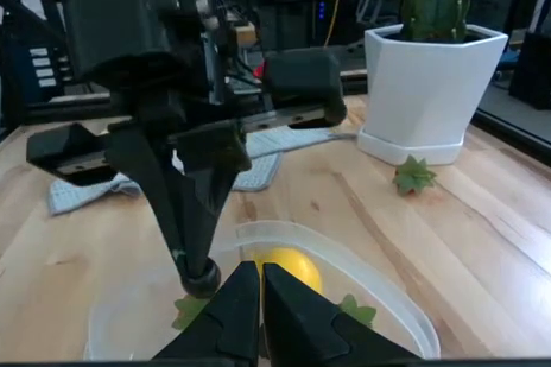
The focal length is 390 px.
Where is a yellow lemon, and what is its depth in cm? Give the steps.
Pixel: (301, 261)
Edges: (262, 256), (319, 275)
Size in the image = √((319 - 262)² + (275 - 256)²) = 60 px
Physical size ≈ 3.9 cm
Distance = focal length × physical size / size in the image = 390 × 3.9 / 60 = 25.4 cm
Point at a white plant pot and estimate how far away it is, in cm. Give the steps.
Pixel: (428, 76)
Edges: (428, 161), (435, 44)
Size in the image = √((435 - 428)² + (161 - 44)²) = 117 px
Physical size ≈ 13.0 cm
Distance = focal length × physical size / size in the image = 390 × 13.0 / 117 = 43.3 cm
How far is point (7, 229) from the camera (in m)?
0.399
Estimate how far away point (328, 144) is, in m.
0.531
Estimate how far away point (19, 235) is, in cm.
38.9
